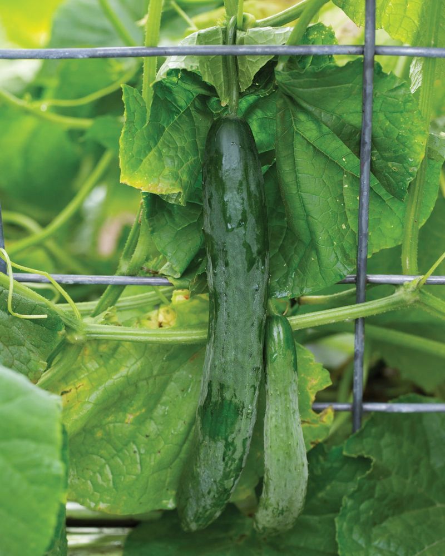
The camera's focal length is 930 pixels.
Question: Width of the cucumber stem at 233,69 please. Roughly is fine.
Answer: 5 millimetres

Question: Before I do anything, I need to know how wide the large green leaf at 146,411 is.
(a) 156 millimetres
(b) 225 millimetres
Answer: a

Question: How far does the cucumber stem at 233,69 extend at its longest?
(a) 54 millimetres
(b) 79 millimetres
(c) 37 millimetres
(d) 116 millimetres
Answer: a

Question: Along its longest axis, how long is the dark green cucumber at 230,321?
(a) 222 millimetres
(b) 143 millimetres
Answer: a

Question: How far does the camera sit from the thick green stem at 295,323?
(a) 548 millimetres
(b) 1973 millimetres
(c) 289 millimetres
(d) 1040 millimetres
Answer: a

